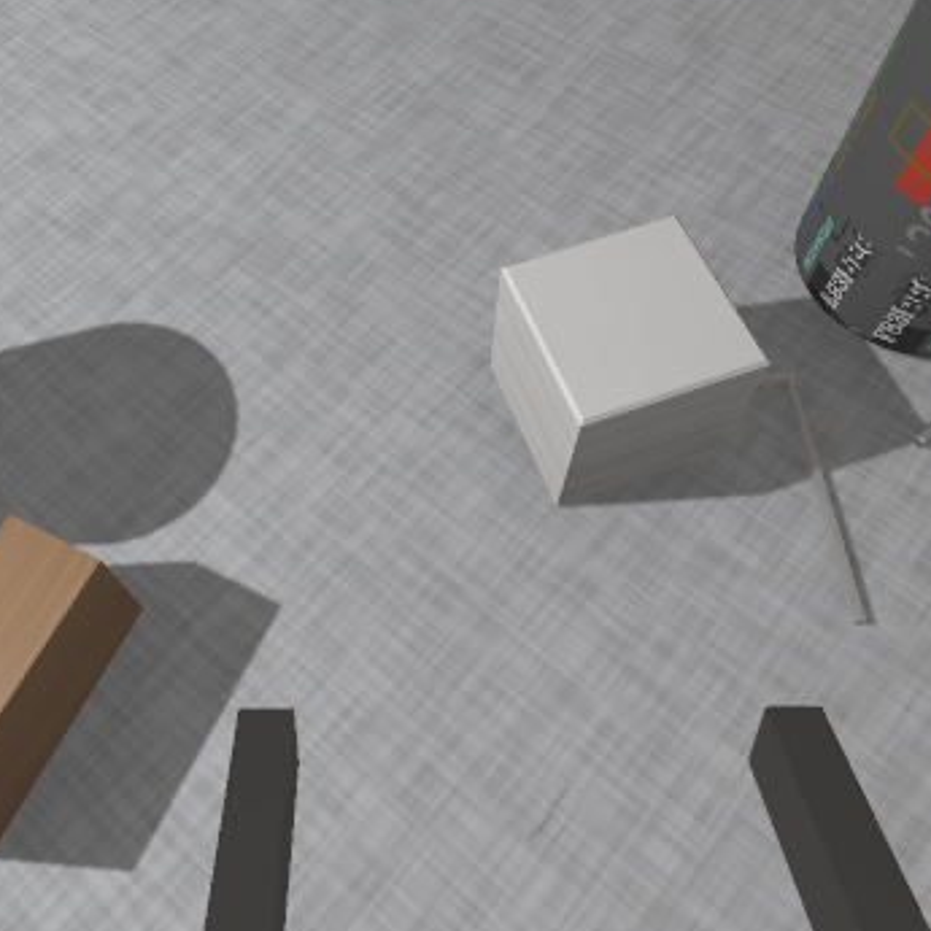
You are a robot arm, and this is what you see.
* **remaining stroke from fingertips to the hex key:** 136 mm
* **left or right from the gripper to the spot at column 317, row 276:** left
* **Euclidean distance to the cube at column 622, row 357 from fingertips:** 137 mm
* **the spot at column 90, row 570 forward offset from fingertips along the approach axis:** 93 mm
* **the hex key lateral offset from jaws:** right 108 mm
